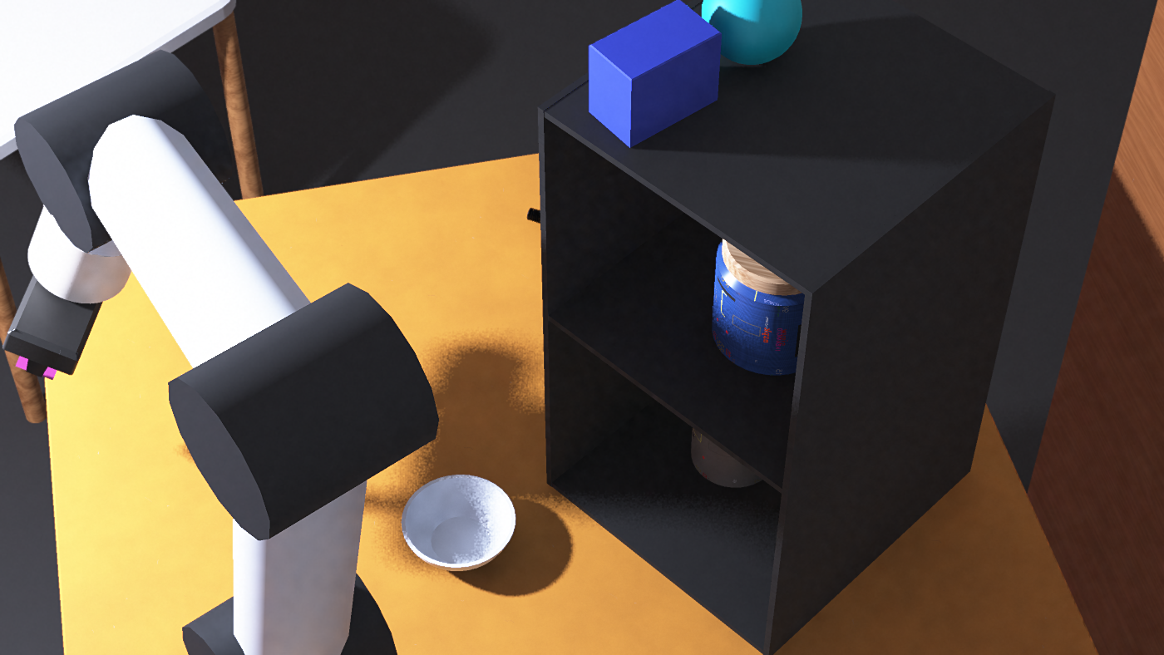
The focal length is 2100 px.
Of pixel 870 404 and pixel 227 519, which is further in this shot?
pixel 227 519

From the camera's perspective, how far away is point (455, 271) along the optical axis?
184.5 centimetres

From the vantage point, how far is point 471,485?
1.661m

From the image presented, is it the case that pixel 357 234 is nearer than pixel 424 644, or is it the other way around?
pixel 424 644

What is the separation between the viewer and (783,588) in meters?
1.522

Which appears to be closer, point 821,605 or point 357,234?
point 821,605

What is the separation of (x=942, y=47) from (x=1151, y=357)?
2.705 ft

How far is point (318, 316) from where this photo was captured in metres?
1.144

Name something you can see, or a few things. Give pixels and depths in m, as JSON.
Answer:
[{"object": "bowl", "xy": [458, 522], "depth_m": 1.662}]

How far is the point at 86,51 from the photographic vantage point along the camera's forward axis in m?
2.434

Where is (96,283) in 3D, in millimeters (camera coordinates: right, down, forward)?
(-349, -32, 1507)

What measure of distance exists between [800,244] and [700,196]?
0.073m

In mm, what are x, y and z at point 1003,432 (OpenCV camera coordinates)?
(532, 133, 2648)

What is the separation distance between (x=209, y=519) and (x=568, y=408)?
0.301 m

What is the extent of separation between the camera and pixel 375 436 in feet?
3.721

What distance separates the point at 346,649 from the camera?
142.6 cm

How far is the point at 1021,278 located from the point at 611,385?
4.223 ft

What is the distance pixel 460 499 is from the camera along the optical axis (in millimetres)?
1666
